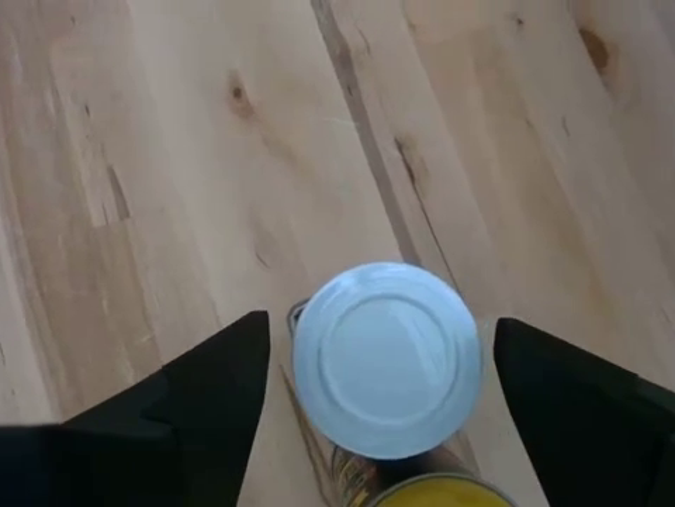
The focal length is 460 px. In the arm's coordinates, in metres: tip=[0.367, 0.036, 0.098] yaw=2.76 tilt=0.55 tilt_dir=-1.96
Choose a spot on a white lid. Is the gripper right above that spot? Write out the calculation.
White lid: pixel (386, 358)
Where the gripper would land: (386, 335)
Error right in the image ~ -0.001 m
Error up in the image ~ -0.006 m
Image right, in the arm's axes = (cos(yaw), sin(yaw)) = (cos(2.76), sin(2.76)) = (-0.928, 0.372)
Image up, in the arm's axes = (-sin(yaw), cos(yaw)) = (-0.372, -0.928)
Move = error right * image right + error up * image up = -0.001 * (-0.928, 0.372) + (-0.006) * (-0.372, -0.928) = (0.003, 0.005) m
Goal = tip + move = (0.367, 0.036) + (0.003, 0.005) = (0.370, 0.041) m
Length of the move = sqrt(0.003**2 + 0.005**2) = 0.006 m
Lined up (within 0.02 m)? 0.006 < 0.02, so yes
